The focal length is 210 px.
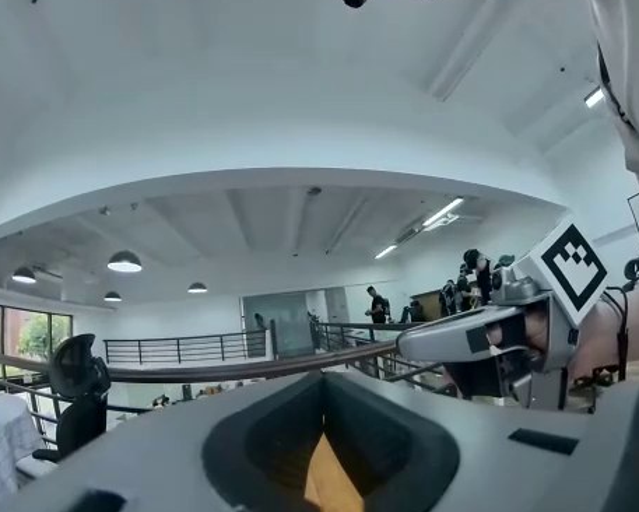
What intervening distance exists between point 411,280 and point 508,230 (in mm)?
3723

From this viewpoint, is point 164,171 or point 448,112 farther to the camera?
point 448,112

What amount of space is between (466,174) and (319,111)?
145.6 cm

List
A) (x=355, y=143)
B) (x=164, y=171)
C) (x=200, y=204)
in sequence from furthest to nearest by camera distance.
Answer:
1. (x=200, y=204)
2. (x=355, y=143)
3. (x=164, y=171)

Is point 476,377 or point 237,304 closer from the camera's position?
point 476,377

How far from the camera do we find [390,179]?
159.7 cm

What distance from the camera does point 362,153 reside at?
151.3cm

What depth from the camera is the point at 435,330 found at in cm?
15.6

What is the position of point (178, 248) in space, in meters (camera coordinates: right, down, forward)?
(-4.157, -0.272, 5.583)

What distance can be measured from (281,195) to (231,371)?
3891mm

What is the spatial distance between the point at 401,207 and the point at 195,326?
7.142 m

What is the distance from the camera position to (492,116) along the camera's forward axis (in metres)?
2.328

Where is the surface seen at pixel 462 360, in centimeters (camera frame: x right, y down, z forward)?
(11.5, 8.3, 13.8)

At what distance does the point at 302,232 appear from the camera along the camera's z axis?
6.039 m

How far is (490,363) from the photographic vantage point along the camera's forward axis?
0.522ft

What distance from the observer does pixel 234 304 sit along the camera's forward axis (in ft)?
21.651

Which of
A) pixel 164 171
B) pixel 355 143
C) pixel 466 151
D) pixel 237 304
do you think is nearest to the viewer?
pixel 164 171

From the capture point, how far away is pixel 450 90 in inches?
78.10

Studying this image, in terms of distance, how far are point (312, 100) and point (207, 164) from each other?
41.92 inches

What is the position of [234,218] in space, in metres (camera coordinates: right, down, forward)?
(-2.034, -0.901, 4.842)

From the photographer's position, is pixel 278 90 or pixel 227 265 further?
pixel 227 265

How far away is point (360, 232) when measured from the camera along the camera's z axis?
6.357m

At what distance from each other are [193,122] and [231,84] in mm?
559
